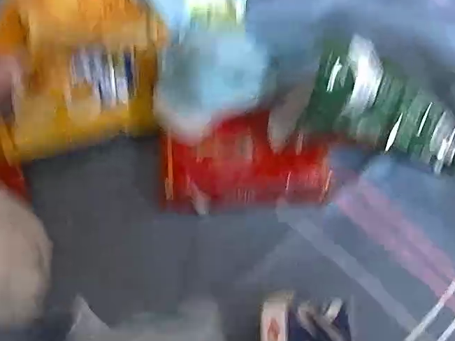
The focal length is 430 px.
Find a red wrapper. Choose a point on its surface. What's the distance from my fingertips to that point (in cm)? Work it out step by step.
Where the fingertips would meet: at (182, 325), depth ≈ 13.1 cm
Red wrapper: at (228, 169), depth ≈ 22.6 cm
Forward = object depth - fingertip depth = 22.6 - 13.1 = 9.5 cm
Right of the fingertips ≈ 2.4 cm
Down from the fingertips ≈ -5.8 cm
Distance = √(forward² + right² + down²) = √(9.5² + 2.4² + (-5.8)²) = 11.4 cm
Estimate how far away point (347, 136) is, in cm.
21.9
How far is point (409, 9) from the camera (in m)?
0.35
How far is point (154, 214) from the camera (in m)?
0.24
